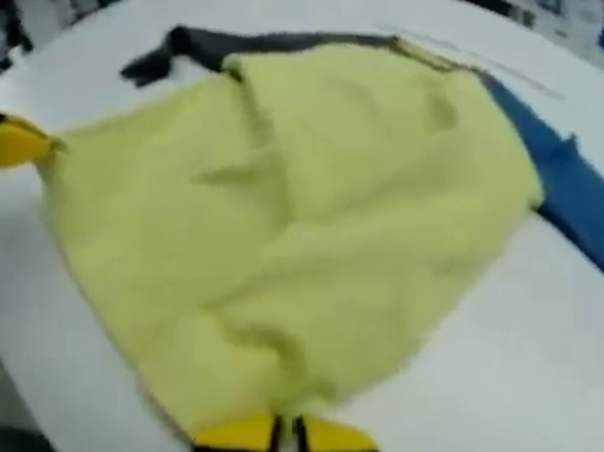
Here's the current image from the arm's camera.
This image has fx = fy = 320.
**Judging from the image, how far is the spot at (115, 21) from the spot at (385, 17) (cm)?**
79.6 cm or so.

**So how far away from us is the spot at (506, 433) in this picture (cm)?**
I'd estimate 9.8 cm.

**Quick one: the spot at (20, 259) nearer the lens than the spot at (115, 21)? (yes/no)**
yes

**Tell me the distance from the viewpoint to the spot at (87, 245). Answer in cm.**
Looks like 16.4 cm.

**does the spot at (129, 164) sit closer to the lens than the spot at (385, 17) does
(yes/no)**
yes

